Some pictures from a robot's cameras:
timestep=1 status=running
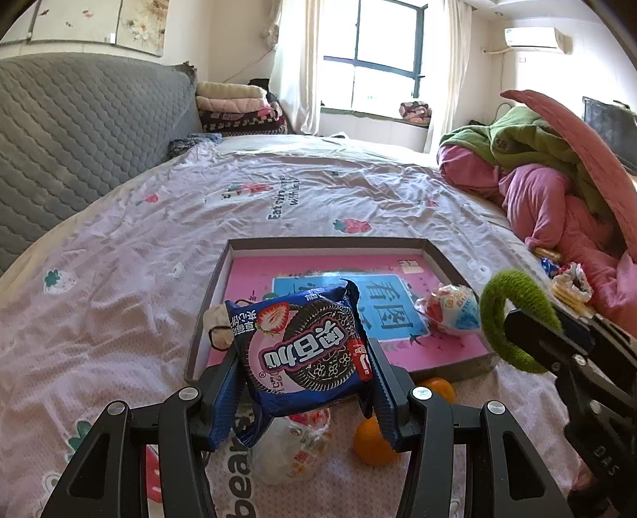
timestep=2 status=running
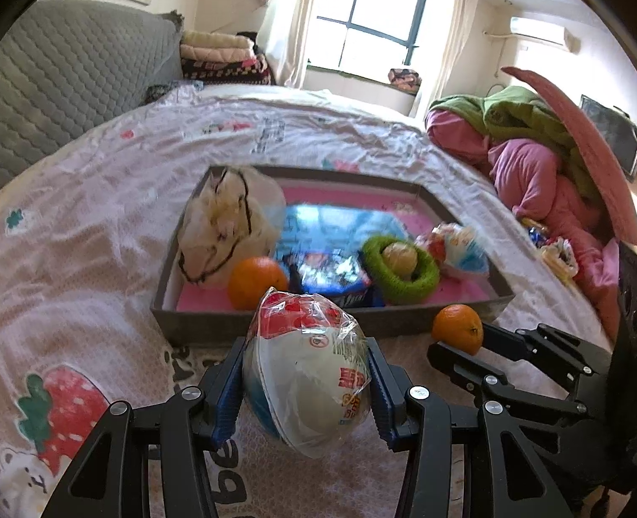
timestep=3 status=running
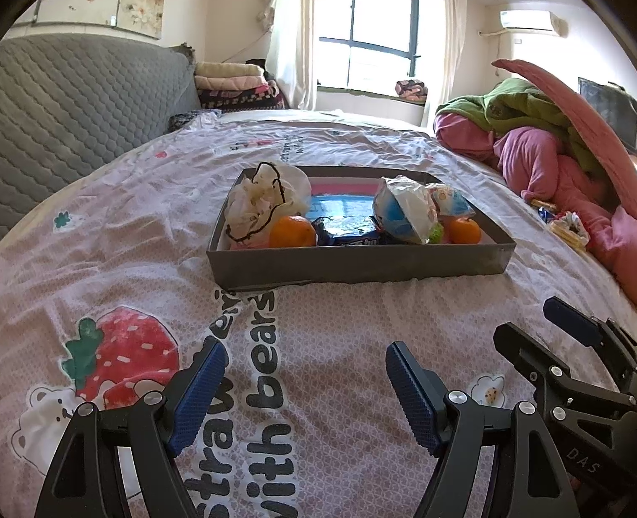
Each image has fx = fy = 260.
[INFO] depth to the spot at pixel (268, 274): 19.5cm.
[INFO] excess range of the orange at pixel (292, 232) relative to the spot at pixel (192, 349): 7.3cm.
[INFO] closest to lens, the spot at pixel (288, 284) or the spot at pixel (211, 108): The spot at pixel (288, 284).
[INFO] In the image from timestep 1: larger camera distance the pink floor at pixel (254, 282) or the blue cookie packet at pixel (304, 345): The pink floor.
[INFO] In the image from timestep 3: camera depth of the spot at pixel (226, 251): 18.1cm.
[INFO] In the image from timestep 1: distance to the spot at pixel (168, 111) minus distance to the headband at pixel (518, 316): 92.6cm.
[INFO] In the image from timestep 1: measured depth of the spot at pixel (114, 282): 27.1cm.
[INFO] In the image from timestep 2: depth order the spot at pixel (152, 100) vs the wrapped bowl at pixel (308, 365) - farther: The spot at pixel (152, 100).
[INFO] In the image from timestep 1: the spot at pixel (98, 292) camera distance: 25.0cm.
